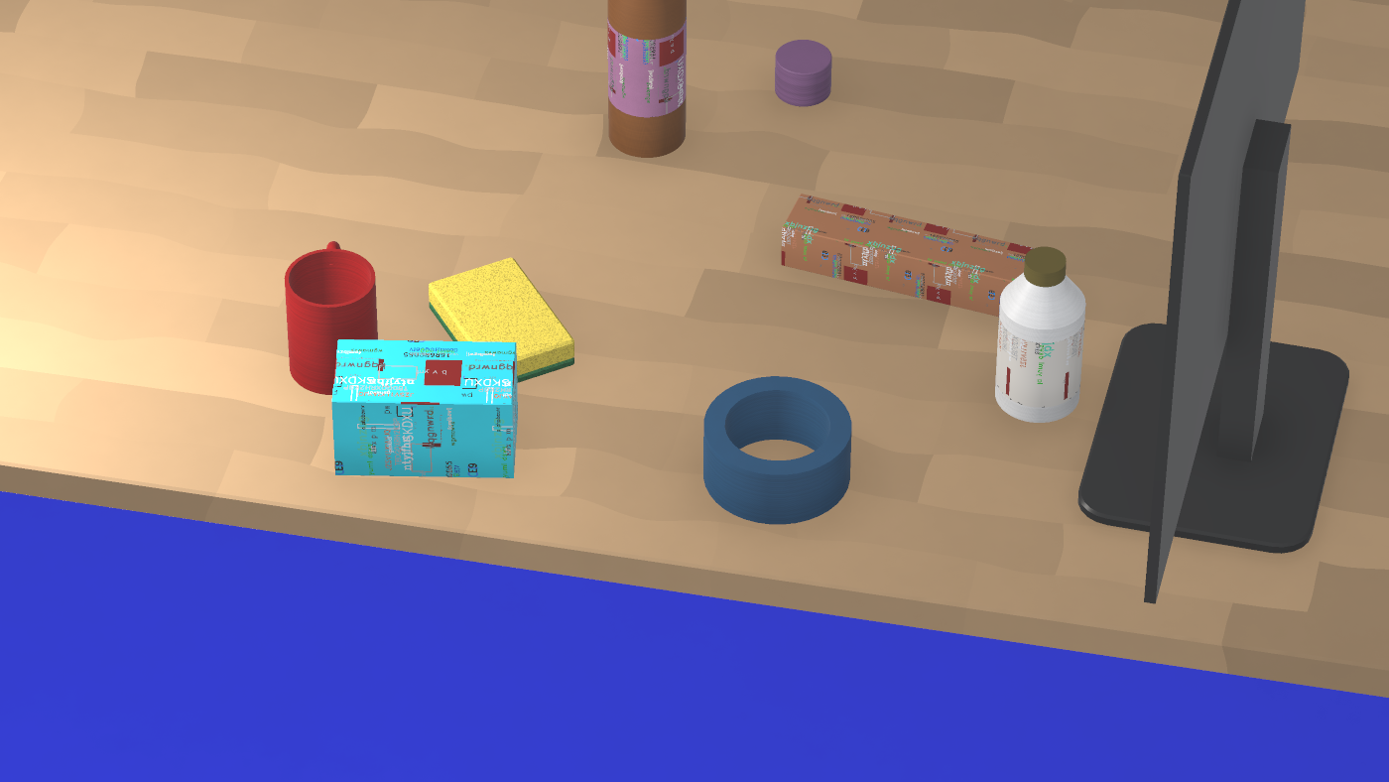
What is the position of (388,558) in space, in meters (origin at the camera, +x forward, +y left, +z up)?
(5.284, 0.289, -0.158)

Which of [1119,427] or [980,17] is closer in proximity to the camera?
[1119,427]

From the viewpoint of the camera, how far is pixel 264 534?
17.413 ft

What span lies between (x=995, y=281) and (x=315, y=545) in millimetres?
1303

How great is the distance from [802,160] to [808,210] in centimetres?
11.4

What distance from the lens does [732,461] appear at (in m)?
3.982

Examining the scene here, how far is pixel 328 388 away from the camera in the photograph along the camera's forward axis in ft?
13.458

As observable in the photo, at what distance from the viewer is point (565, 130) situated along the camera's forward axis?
4340mm

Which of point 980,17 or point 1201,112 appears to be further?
point 980,17

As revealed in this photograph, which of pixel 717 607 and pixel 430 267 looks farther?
pixel 717 607

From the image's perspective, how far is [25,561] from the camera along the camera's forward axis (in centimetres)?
527.8

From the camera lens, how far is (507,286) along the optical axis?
13.655ft

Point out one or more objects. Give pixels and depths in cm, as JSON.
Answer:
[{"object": "mug", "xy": [326, 312], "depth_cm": 405.3}]

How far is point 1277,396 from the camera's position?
409.5cm

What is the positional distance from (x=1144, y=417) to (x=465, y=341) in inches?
19.60

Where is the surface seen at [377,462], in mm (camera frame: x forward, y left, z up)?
(4031, 229, -52)

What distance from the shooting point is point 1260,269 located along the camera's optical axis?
392.2cm

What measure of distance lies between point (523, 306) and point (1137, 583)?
1.699ft
